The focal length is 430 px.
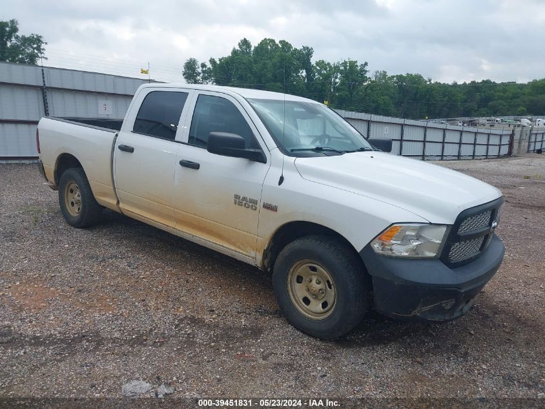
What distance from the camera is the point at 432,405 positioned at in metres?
2.78

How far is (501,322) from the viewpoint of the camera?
12.9 feet

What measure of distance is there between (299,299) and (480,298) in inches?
83.4

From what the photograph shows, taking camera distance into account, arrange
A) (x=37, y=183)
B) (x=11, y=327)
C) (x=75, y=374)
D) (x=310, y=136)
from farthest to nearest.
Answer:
1. (x=37, y=183)
2. (x=310, y=136)
3. (x=11, y=327)
4. (x=75, y=374)

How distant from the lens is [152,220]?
15.5 feet

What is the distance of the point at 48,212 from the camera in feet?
22.5

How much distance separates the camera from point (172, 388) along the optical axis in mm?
2804

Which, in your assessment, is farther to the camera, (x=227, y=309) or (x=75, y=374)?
(x=227, y=309)

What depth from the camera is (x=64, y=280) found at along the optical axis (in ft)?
14.3

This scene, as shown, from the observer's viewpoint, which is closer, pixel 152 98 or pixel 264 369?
pixel 264 369

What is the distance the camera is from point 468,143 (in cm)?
3529

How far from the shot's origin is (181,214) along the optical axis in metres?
4.34

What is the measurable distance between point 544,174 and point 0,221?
2057cm

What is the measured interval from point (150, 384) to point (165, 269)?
2.00m

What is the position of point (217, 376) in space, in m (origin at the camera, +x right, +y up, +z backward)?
(-0.38, -1.17, -2.95)

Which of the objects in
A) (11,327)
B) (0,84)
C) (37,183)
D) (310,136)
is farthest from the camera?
(0,84)

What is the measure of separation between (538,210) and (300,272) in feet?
26.2

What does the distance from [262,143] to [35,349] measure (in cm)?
238

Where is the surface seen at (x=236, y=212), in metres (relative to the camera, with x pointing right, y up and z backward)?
(-0.32, -0.07, -3.84)

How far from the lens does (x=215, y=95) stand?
4.32 meters

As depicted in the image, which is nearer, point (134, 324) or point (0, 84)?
point (134, 324)

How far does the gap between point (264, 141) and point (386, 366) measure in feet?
6.74

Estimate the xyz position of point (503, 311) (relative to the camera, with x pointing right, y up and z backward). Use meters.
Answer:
(2.24, -1.03, -4.18)
